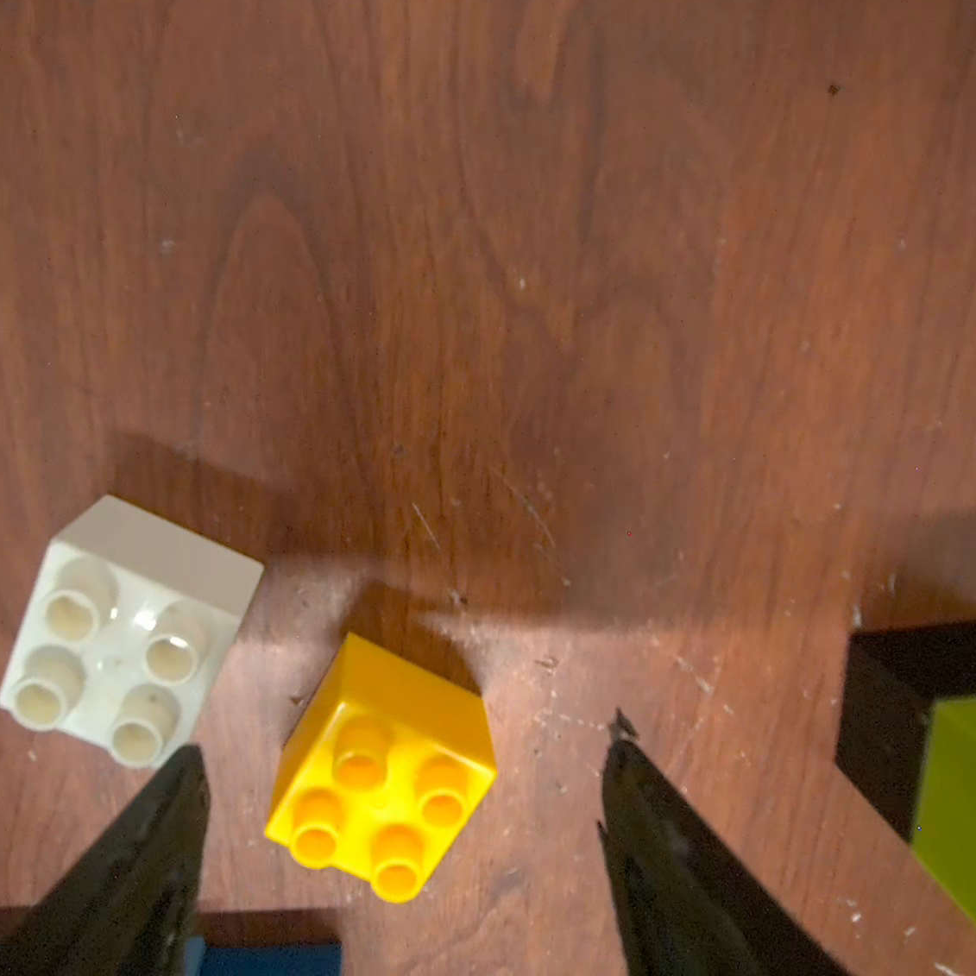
<question>Can you tell whether the white brick at 130,623 is broader than 0.6 inches?</question>
<answer>Yep.</answer>
<question>Could you work out the distance between the yellow brick at 389,774 and the black brick at 909,694? A rough figure will do. Reply in plain English.</question>
<answer>The 3D distance between the yellow brick at 389,774 and the black brick at 909,694 comes to 4 inches.</answer>
